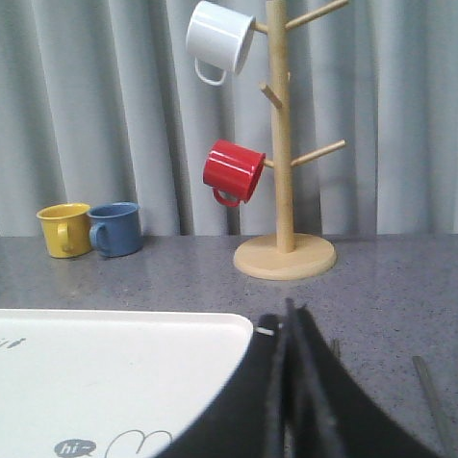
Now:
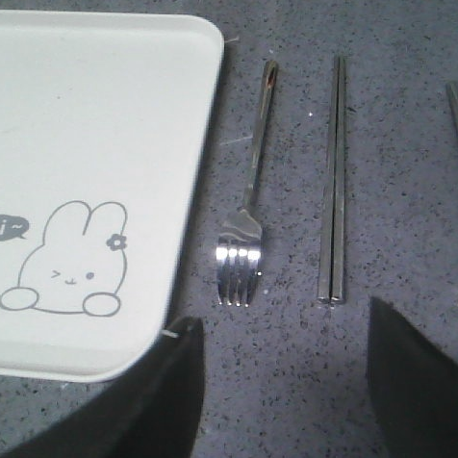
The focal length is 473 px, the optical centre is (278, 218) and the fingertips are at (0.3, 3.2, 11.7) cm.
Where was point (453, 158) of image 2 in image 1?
[423, 404]
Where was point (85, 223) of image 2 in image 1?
[139, 445]
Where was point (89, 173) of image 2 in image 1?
[147, 411]
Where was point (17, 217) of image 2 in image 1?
[87, 441]
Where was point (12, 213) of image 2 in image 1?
[84, 438]
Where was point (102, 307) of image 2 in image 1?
out of view
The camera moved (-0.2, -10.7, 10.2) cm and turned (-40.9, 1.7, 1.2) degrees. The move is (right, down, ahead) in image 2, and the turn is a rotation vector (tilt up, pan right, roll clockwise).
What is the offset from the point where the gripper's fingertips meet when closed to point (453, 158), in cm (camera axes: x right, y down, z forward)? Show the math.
Same point in image 1: (423, 404)
Lens distortion: small
Without the rotation = (423, 404) rotated by (40.9, -1.7, -1.2) degrees = (406, 48)
Shift in y = 48 − 158 = -110 px
Pixels from centre = 48 − 218 = -170 px
Depth = (focal length × move down − pixels from centre × move ahead) / shift = (473 × (-10.7) − (-170) × 10.2) / (-110) = (-5061.1 − (-1734)) / (-110) = -3327.1 / (-110) = 30.2 cm
Right of the camera = (x − centre x) × depth / focal length = (453 − 278) × 30.2 / 473 = 11.2 cm
Down from the camera = (y − centre y) × depth / focal length = (158 − 218) × 30.2 / 473 = -3.8 cm
Offset = (right, down, depth) − fingertips = (11.2, -3.8, 30.2) − (0.3, 3.2, 11.7) = (10.9, -7.0, 18.5) cm
Between the fingers? no
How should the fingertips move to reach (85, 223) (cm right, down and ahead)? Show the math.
Same point in image 1: (139, 445)
Lens distortion: small
Without the rotation = (139, 445) rotated by (40.9, -1.7, -1.2) degrees = (134, 92)
Shift in y = 92 − 223 = -131 px
Pixels from centre = 92 − 218 = -126 px
Depth = (focal length × move down − pixels from centre × move ahead) / shift = (473 × (-10.7) − (-126) × 10.2) / (-131) = (-5061.1 − (-1285.2)) / (-131) = -3775.9 / (-131) = 28.8 cm
Right of the camera = (x − centre x) × depth / focal length = (85 − 278) × 28.8 / 473 = -11.8 cm
Down from the camera = (y − centre y) × depth / focal length = (223 − 218) × 28.8 / 473 = 0.3 cm
Offset = (right, down, depth) − fingertips = (-11.8, 0.3, 28.8) − (0.3, 3.2, 11.7) = (-12.1, -2.9, 17.1) cm
Between the fingers? no
